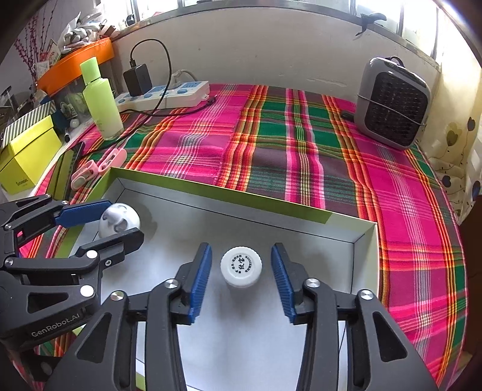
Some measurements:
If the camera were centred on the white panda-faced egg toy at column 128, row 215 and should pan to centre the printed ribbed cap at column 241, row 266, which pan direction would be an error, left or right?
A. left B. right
A

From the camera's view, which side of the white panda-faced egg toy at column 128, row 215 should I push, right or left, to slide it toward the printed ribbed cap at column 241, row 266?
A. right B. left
B

